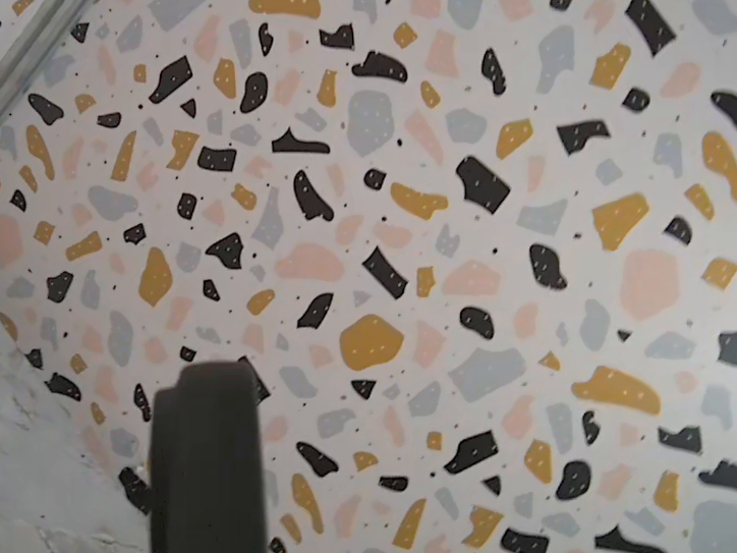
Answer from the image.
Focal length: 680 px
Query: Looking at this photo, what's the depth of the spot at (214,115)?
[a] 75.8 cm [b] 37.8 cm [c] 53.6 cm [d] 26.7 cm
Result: [a] 75.8 cm
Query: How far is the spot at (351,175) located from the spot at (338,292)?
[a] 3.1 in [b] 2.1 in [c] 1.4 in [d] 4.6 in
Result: [d] 4.6 in
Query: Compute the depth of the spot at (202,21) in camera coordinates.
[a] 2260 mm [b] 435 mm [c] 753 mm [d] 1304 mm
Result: [c] 753 mm
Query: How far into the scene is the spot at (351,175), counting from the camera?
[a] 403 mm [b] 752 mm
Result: [b] 752 mm
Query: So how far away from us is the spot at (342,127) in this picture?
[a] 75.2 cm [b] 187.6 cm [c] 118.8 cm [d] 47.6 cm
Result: [a] 75.2 cm
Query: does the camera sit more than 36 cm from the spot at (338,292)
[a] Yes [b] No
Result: [a] Yes
